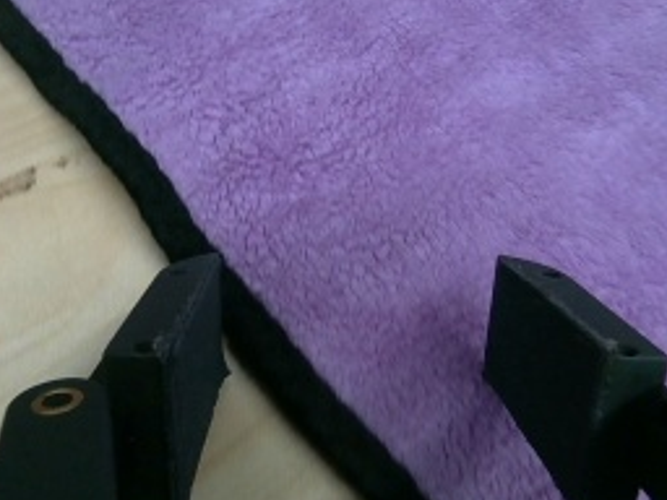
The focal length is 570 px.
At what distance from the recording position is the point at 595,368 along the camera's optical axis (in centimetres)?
7.2

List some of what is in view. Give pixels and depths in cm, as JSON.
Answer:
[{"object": "black hem", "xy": [186, 243], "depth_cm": 11.8}]

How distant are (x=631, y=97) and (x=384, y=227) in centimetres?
9.6

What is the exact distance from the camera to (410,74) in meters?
0.155

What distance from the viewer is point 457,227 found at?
11.9 centimetres

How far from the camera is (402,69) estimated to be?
155mm

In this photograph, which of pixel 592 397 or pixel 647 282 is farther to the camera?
pixel 647 282

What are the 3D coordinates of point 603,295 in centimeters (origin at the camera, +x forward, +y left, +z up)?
(11.5, -5.4, -0.9)

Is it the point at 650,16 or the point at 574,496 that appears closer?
the point at 574,496

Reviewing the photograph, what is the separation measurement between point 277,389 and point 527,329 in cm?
4.9

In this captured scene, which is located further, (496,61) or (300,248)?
(496,61)

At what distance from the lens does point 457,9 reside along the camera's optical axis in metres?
0.170

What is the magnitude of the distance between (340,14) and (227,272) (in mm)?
95

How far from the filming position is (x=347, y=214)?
11.6 centimetres

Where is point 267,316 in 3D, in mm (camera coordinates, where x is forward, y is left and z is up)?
(98, 12, -12)

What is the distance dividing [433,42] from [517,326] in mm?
101

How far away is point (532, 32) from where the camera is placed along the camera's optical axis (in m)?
0.170

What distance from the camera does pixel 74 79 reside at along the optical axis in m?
0.137
